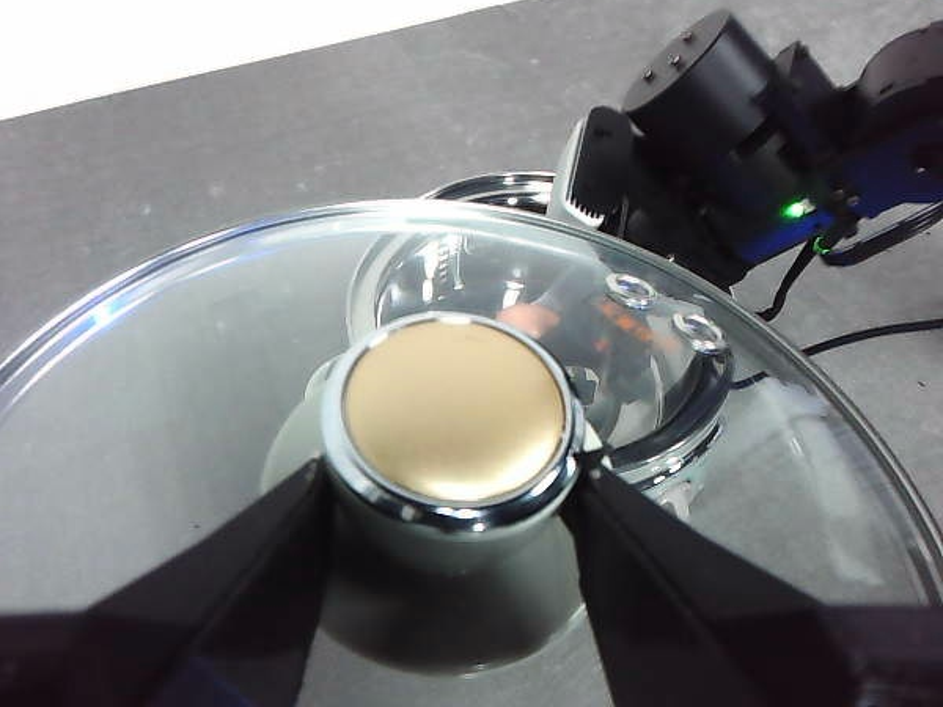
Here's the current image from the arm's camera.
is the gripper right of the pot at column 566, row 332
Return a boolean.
False
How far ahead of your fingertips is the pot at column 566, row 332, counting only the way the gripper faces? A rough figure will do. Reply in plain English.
The axial distance from the jaws to the pot at column 566, row 332 is 9 centimeters.
